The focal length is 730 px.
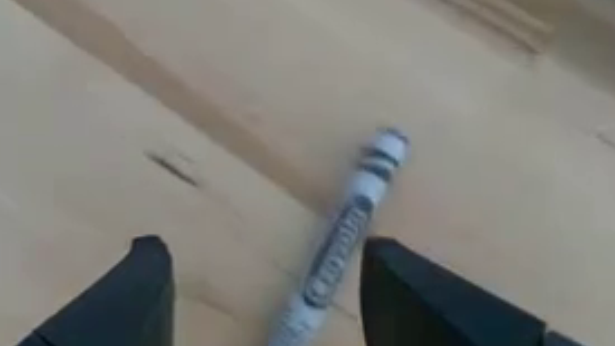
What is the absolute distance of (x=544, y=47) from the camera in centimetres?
19.7

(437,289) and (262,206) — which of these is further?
(262,206)

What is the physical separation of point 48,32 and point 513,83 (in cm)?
12.2

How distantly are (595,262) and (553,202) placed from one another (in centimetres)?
1.7

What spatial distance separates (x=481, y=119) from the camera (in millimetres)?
191

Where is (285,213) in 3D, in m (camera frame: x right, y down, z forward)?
(-0.006, 0.010, 0.180)

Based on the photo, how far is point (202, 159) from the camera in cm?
18.0

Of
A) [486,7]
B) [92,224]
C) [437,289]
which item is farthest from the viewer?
[486,7]

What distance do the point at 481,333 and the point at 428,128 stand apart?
116 millimetres

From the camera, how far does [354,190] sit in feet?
0.595

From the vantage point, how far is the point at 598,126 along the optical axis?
19.4 cm

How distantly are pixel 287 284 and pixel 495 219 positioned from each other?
0.054 m

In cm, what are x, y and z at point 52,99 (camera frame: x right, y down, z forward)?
(-6.6, -1.9, 17.9)

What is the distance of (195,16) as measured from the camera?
7.44 inches

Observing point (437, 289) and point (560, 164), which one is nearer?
point (437, 289)

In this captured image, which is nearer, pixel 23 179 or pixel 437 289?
pixel 437 289

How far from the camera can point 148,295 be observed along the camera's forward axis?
0.265 ft

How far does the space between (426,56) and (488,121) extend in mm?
23

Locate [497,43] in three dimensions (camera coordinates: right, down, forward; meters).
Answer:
(0.049, -0.034, 0.196)

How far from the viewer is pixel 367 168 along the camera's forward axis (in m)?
0.183

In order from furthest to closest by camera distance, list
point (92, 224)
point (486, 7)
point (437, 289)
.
point (486, 7) → point (92, 224) → point (437, 289)

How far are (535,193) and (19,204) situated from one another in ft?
0.420

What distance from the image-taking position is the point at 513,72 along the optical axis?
19.5 centimetres
